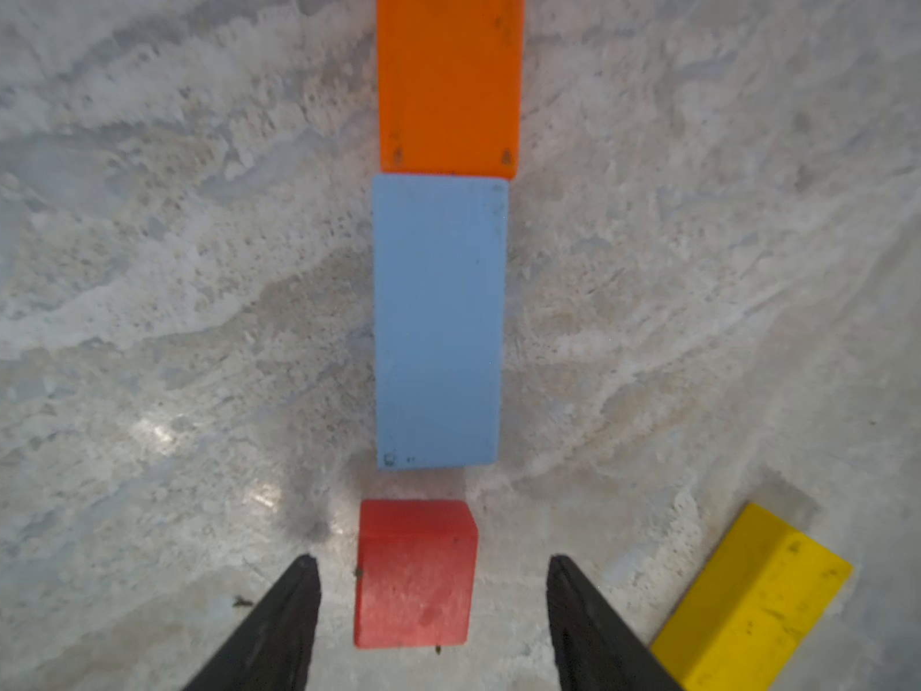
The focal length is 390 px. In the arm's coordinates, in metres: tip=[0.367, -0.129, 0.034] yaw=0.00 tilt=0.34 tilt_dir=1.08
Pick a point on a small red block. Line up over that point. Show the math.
Small red block: pixel (415, 598)
Where the gripper would land: (435, 567)
Gap right in the image ≈ -0.005 m
Gap up in the image ≈ -0.008 m
Image right, in the arm's axes = (cos(yaw), sin(yaw)) = (cos(0.00), sin(0.00)) = (1.000, 0.000)
Image up, in the arm's axes = (-sin(yaw), cos(yaw)) = (0.000, 1.000)
Move = gap right × image right + gap up × image up = -0.005 × (1.000, 0.000) + (-0.008) × (0.000, 1.000) = (-0.005, -0.008) m
New position = tip + move = (0.367, -0.129) + (-0.005, -0.008) = (0.362, -0.137) m
Distance to move = √((-0.005)² + (-0.008)²) = 0.009 m
Lined up before moving (within 0.02 m)? 0.009 < 0.02, so yes
